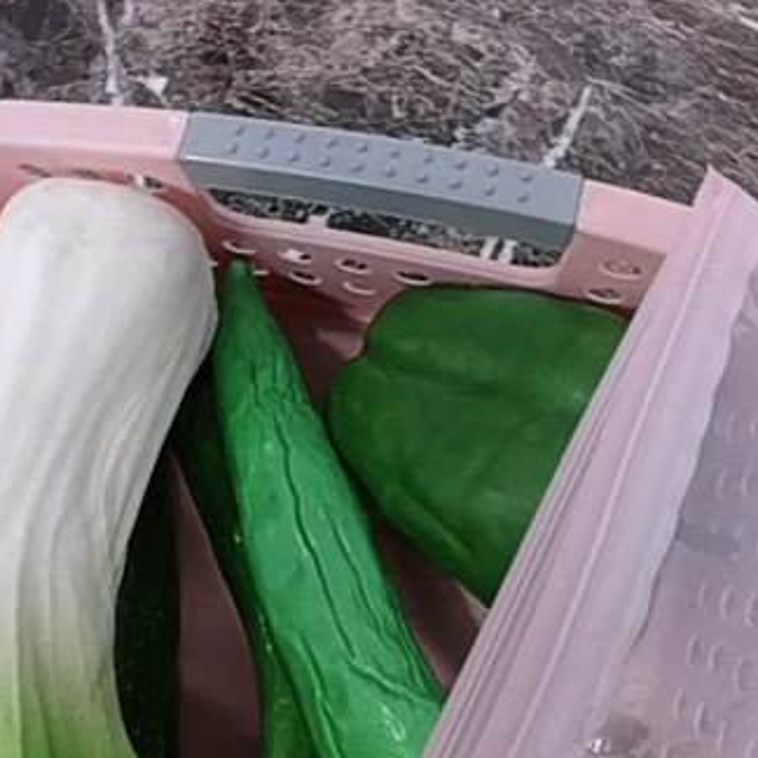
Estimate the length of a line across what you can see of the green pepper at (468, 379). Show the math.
Real span ≈ 5.8 cm
Edge pixels: (396, 527), (512, 290)
Span in the image = √((512 − 396)² + (527 − 290)²) = 264 px
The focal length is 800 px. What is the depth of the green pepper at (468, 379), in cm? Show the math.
Depth = focal length × real span / span in the image = 800 × 5.8 / 264 = 17.6 cm
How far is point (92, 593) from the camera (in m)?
0.140
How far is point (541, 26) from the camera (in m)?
0.238
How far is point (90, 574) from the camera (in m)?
0.139
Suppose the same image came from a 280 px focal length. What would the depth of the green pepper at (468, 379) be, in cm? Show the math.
Depth = focal length × real span / span in the image = 280 × 5.8 / 264 = 6.2 cm
